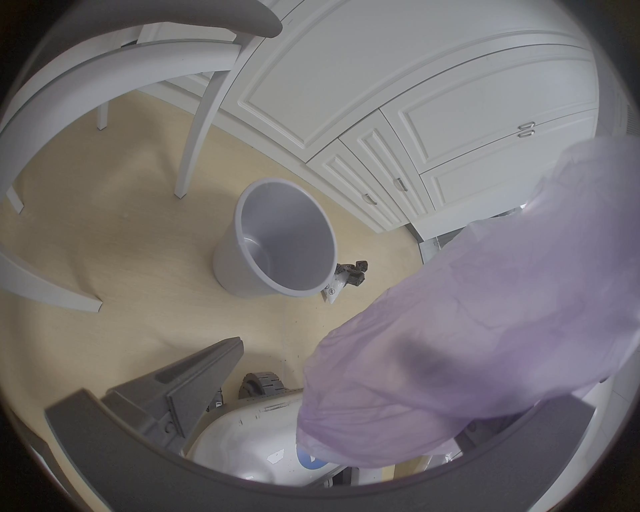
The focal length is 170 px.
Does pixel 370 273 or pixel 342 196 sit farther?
pixel 370 273

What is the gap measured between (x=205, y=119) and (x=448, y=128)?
78.2 cm

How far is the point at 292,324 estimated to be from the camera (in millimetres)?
520

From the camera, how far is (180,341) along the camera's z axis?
0.291m

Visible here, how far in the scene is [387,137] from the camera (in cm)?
54.9

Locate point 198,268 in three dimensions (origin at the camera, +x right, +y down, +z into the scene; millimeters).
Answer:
(-296, 31, 369)

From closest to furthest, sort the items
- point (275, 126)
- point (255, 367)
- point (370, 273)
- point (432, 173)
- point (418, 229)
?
point (255, 367), point (275, 126), point (432, 173), point (370, 273), point (418, 229)

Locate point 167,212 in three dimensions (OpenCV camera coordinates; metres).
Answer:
(-0.380, -0.110, 0.338)

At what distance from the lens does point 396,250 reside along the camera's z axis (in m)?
1.518

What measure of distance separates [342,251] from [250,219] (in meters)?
0.530

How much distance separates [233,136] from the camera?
1.784 feet

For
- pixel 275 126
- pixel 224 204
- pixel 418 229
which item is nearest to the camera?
pixel 224 204

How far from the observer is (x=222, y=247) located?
31.7 cm

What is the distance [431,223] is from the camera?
2.030m

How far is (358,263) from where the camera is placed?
0.648m

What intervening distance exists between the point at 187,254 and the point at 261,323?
26.6 centimetres

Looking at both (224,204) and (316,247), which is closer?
(316,247)

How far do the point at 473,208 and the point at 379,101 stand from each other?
6.963 ft

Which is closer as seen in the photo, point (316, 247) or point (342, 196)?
point (316, 247)

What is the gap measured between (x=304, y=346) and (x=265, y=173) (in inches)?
25.46

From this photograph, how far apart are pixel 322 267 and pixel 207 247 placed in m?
0.300

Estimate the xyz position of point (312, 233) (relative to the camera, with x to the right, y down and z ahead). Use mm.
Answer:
(-16, -55, 414)

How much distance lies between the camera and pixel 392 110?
1.486 feet
